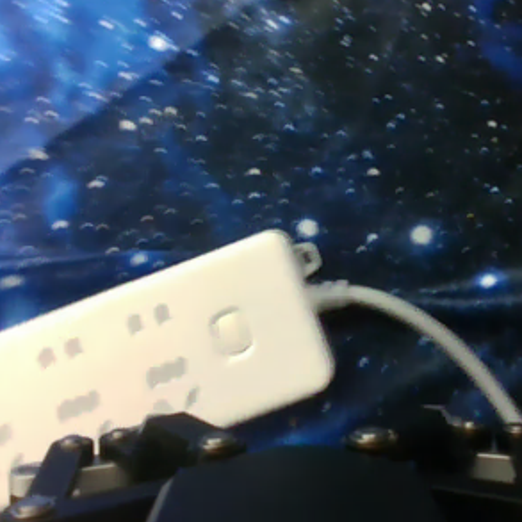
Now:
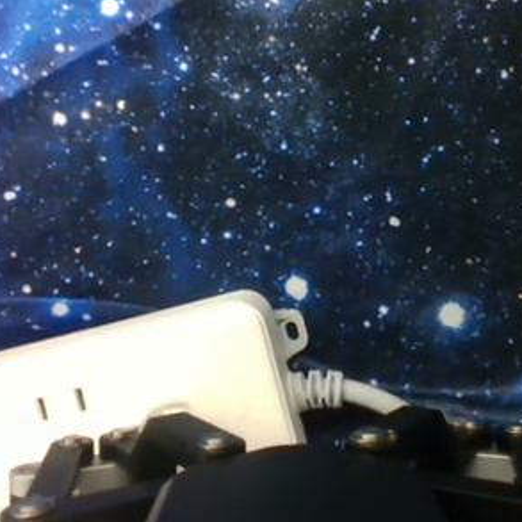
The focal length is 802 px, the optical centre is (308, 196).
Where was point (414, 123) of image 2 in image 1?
[380, 100]
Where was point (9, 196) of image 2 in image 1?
[95, 184]
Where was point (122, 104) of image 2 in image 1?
[171, 109]
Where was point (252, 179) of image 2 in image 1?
[269, 152]
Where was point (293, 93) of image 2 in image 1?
[291, 88]
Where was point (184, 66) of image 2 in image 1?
[212, 78]
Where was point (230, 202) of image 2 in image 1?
[255, 171]
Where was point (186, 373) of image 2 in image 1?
[235, 286]
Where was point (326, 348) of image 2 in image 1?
[334, 266]
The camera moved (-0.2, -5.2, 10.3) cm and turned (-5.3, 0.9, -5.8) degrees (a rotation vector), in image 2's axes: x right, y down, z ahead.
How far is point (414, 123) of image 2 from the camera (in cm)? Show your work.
In image 1: (380, 100)
Lens distortion: small
With the camera's turn undone = (380, 100) rotated by (5.3, -0.9, 5.8) degrees = (382, 31)
Disparity in y = 31 - 123 = -92 px
Pixels from centre = 31 - 196 = -165 px
Depth = (focal length × move down - pixels from centre × move ahead) / disparity = (802 × (-5.2) - (-165) × 10.3) / (-92) = (-4170.4 - (-1699.5)) / (-92) = -2470.9 / (-92) = 26.9 cm
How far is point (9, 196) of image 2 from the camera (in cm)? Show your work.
In image 1: (95, 184)
Lens distortion: small
With the camera's turn undone = (95, 184) rotated by (5.3, -0.9, 5.8) degrees = (86, 87)
Disparity in y = 87 - 196 = -109 px
Pixels from centre = 87 - 196 = -109 px
Depth = (focal length × move down - pixels from centre × move ahead) / disparity = (802 × (-5.2) - (-109) × 10.3) / (-109) = (-4170.4 - (-1122.7)) / (-109) = -3047.7 / (-109) = 28.0 cm
